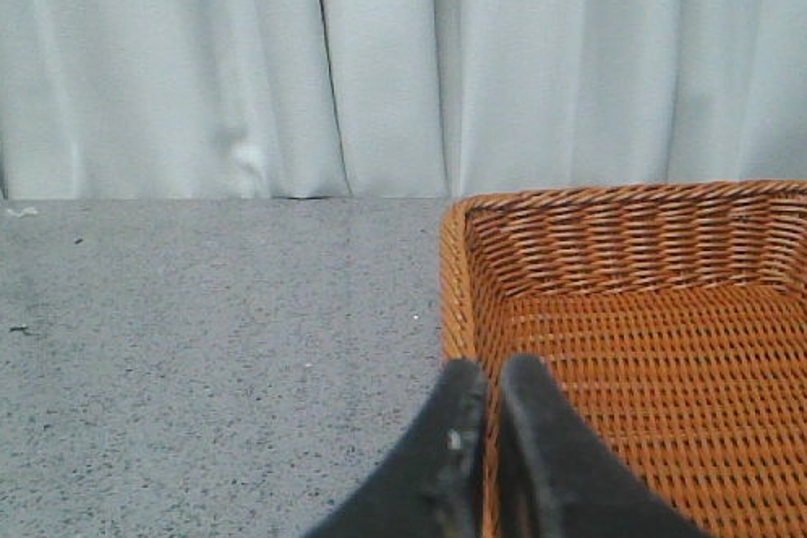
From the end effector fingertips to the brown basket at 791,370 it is 326 millimeters.
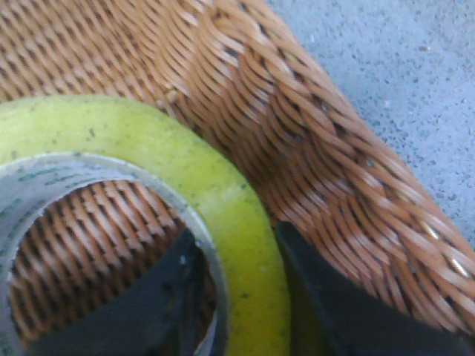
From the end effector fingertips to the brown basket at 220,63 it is 74 millimeters.
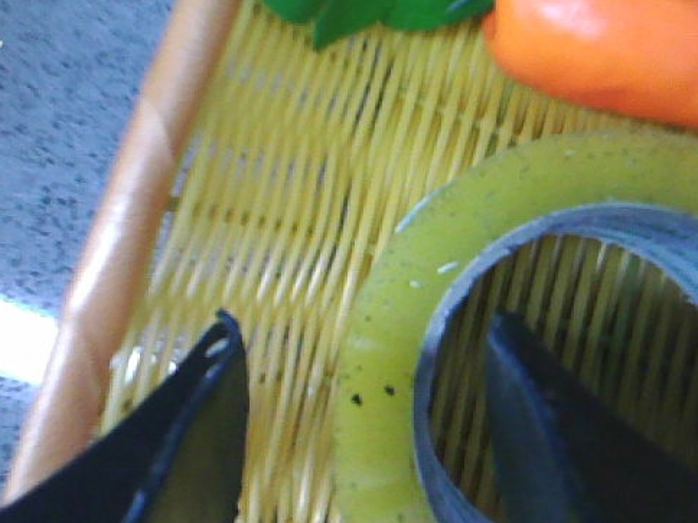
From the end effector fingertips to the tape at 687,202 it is 67 millimeters.
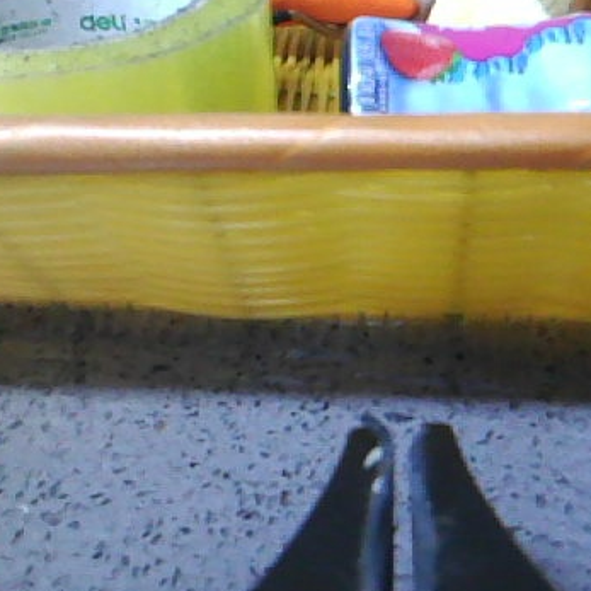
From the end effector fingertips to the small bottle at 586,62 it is 119 millimeters.
